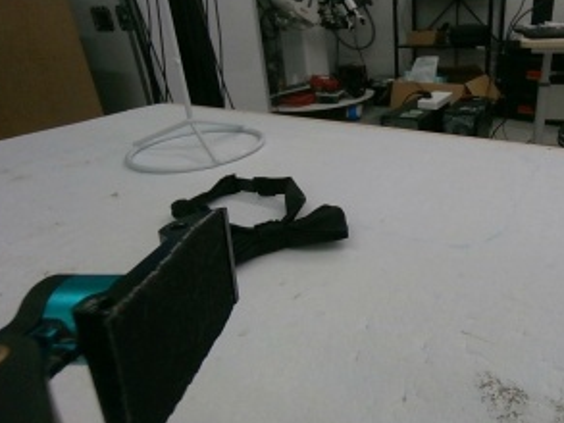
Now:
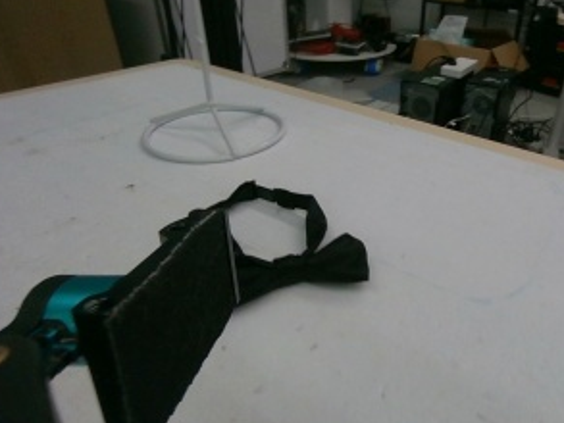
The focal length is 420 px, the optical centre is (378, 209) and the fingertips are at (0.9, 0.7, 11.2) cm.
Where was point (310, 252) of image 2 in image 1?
[290, 217]
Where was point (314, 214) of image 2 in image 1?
[292, 192]
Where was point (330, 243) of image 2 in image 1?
[309, 213]
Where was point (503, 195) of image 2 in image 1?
[477, 168]
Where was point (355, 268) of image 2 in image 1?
[335, 226]
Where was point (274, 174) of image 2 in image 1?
[254, 170]
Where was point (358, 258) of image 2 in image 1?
[338, 219]
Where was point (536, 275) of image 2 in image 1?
[512, 223]
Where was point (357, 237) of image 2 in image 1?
[335, 205]
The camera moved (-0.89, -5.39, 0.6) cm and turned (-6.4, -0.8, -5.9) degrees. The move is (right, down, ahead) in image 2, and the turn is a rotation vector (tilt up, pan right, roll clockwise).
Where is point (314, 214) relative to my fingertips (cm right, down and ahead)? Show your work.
Match in image 1: (292, 192)
Lens distortion: small
Without the rotation = (292, 192) rotated by (6.4, 0.8, 5.9) degrees = (302, 136)
Disparity in y = 136 − 214 = -78 px
Pixels from centre = 136 − 209 = -73 px
Depth = (focal length × move down − pixels from centre × move ahead) / disparity = (420 × (-5.39) − (-73) × 0.6) / (-78) = (-2263.8 − (-43.8)) / (-78) = -2220 / (-78) = 28.5 cm
Right of the camera = (x − centre x) × depth / focal length = (314 − 378) × 28.5 / 420 = -4.3 cm
Down from the camera = (y − centre y) × depth / focal length = (214 − 209) × 28.5 / 420 = 0.3 cm
From the fingertips = (right, down, depth) − fingertips = (-4.3, 0.3, 28.5) − (0.9, 0.7, 11.2) = (-5.2, -0.4, 17.3) cm
Is that point where the fingertips would close? no
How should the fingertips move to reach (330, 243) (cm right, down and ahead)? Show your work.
Match in image 1: (309, 213)
Lens distortion: small
Without the rotation = (309, 213) rotated by (6.4, 0.8, 5.9) degrees = (317, 159)
Disparity in y = 159 − 243 = -84 px
Pixels from centre = 159 − 209 = -50 px
Depth = (focal length × move down − pixels from centre × move ahead) / disparity = (420 × (-5.39) − (-50) × 0.6) / (-84) = (-2263.8 − (-30)) / (-84) = -2233.8 / (-84) = 26.6 cm
Right of the camera = (x − centre x) × depth / focal length = (330 − 378) × 26.6 / 420 = -3.0 cm
Down from the camera = (y − centre y) × depth / focal length = (243 − 209) × 26.6 / 420 = 2.2 cm
From the fingertips = (right, down, depth) − fingertips = (-3.0, 2.2, 26.6) − (0.9, 0.7, 11.2) = (-3.9, 1.5, 15.4) cm
Is that point where the fingertips would close? no
